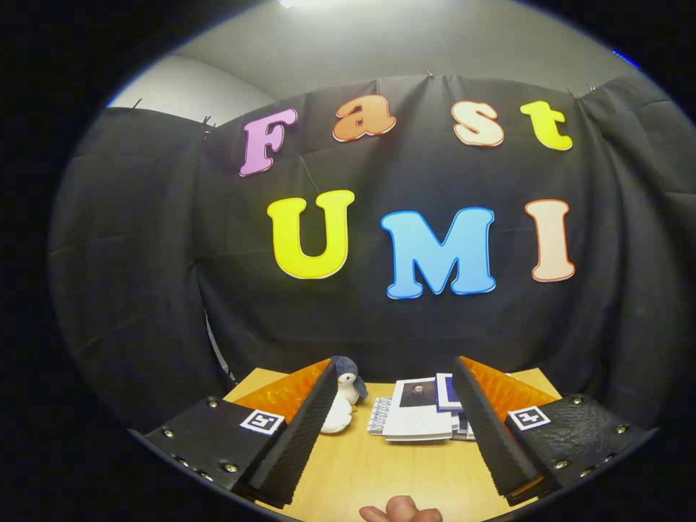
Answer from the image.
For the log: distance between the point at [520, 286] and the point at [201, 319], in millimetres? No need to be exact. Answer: 1373
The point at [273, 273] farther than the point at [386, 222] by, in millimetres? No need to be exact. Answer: 146
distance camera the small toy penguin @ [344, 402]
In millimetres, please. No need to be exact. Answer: 538
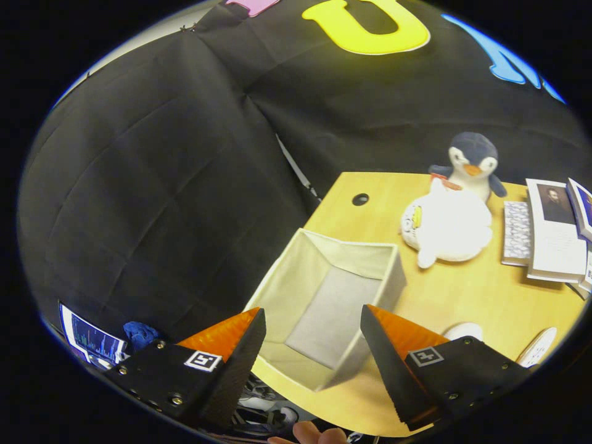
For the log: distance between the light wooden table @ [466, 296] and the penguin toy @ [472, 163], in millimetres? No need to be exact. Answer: 281
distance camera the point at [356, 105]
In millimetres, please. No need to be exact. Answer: 513
